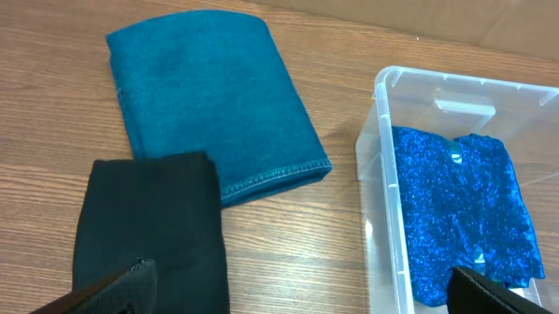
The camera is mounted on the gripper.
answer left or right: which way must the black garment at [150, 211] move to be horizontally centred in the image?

right

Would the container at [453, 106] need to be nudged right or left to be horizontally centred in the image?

left

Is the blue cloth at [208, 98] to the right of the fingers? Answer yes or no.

no

